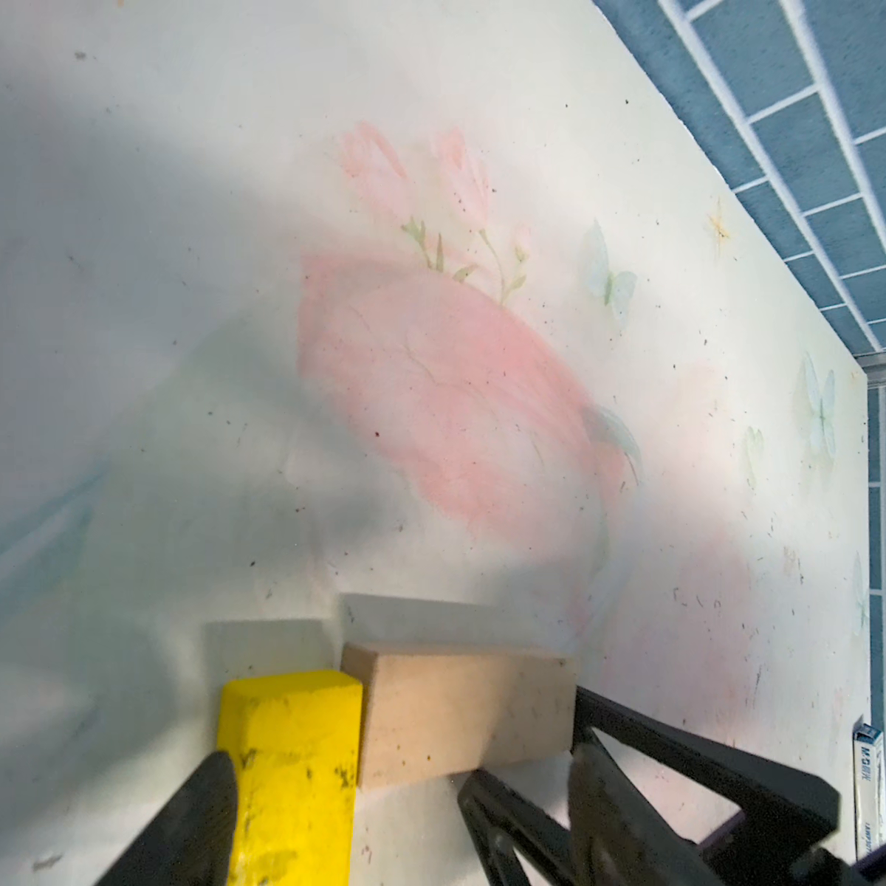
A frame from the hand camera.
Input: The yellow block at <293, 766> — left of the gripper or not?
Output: Yes
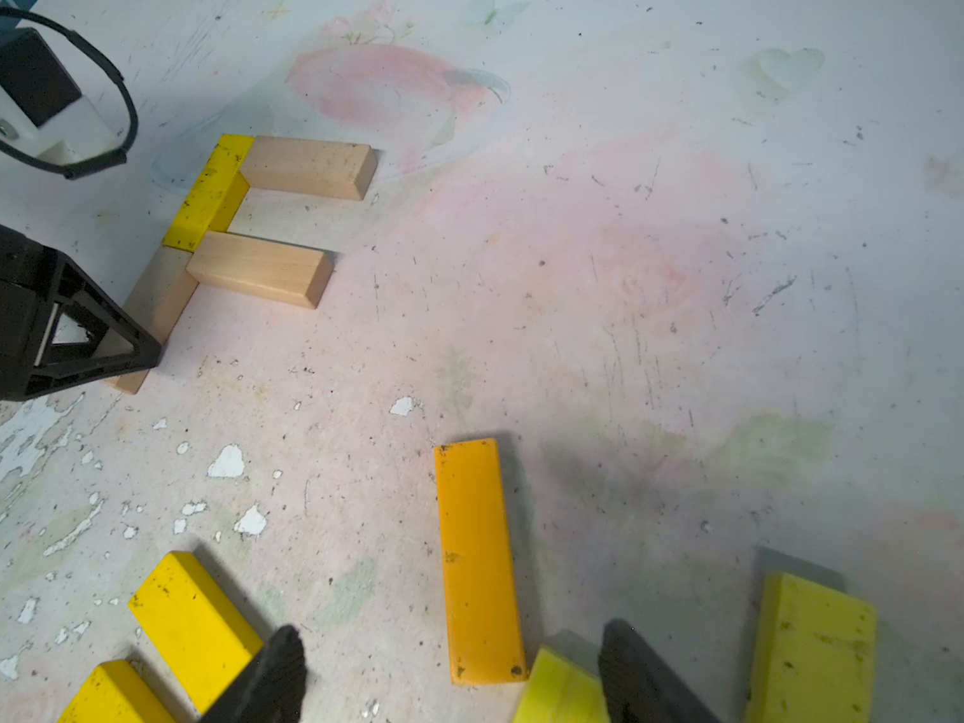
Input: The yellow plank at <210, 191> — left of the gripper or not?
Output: Yes
